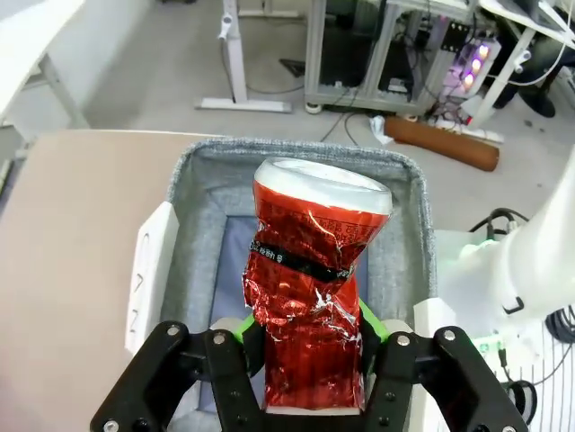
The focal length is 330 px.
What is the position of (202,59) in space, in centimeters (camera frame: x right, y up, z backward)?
(-48.9, 92.0, -166.8)

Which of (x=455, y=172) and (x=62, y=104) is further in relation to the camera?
(x=455, y=172)

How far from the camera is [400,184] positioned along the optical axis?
0.301 meters

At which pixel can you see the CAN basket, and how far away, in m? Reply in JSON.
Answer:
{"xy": [395, 261], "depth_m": 0.313}

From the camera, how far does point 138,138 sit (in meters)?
0.417

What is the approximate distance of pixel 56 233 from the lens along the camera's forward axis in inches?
13.89

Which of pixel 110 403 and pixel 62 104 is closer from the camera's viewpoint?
pixel 110 403

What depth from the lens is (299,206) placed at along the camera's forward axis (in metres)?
0.110

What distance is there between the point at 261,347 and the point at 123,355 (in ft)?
0.844

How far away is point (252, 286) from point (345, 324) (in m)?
0.039

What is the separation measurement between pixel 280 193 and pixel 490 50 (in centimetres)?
171.6

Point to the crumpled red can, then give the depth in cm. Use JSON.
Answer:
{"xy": [310, 297], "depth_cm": 12.0}

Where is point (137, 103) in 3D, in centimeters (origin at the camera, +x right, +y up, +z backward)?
(-79.1, 61.9, -151.7)

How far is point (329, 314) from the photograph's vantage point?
11.9 centimetres

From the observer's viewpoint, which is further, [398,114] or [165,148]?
[398,114]

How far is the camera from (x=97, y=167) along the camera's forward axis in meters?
0.396

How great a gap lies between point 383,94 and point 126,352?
1.519 metres

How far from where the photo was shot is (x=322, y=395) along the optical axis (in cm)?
11.6

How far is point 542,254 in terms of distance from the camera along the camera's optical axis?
0.251 metres
